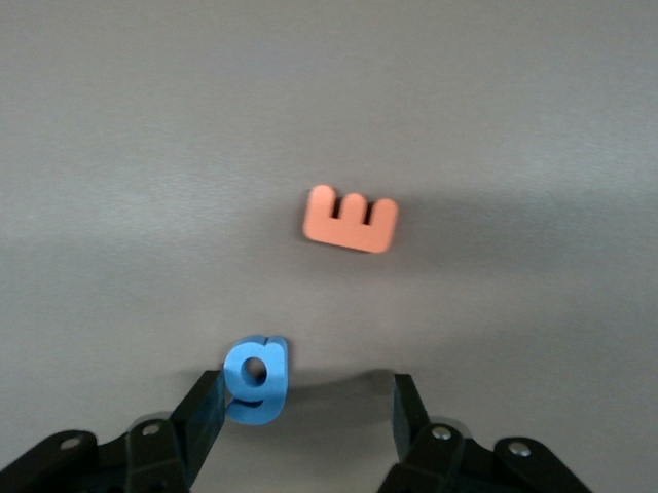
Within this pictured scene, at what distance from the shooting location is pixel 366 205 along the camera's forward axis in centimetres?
15.3

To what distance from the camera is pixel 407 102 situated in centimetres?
15.0

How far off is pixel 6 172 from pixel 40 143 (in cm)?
1.8

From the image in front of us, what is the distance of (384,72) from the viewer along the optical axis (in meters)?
0.15

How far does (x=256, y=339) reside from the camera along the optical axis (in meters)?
0.15

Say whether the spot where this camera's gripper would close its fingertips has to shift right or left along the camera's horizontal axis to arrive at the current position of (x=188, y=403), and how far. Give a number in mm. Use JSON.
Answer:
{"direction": "left", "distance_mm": 36}

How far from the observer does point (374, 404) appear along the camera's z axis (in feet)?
0.53

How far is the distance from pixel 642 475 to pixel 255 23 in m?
0.23

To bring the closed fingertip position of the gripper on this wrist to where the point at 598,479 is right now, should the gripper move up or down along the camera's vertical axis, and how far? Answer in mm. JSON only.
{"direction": "down", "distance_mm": 31}

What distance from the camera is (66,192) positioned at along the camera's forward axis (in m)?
0.15

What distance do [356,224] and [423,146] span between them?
4.0 cm

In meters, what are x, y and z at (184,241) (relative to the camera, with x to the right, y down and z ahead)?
(-0.058, -0.003, 0.156)

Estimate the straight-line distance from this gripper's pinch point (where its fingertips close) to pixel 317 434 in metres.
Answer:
0.01

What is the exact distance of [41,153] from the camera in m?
0.15

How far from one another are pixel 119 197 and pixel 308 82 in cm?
8.6

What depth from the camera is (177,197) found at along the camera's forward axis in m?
0.15

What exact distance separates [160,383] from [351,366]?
0.253 feet

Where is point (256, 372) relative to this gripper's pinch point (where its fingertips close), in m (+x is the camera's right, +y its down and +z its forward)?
(-0.020, -0.014, -0.005)

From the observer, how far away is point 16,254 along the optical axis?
0.16 metres

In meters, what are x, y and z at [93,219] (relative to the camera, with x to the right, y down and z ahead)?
(-0.094, -0.012, 0.155)

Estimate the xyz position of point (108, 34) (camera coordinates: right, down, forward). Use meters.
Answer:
(-0.085, -0.082, 0.149)

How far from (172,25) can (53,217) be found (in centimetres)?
8.7
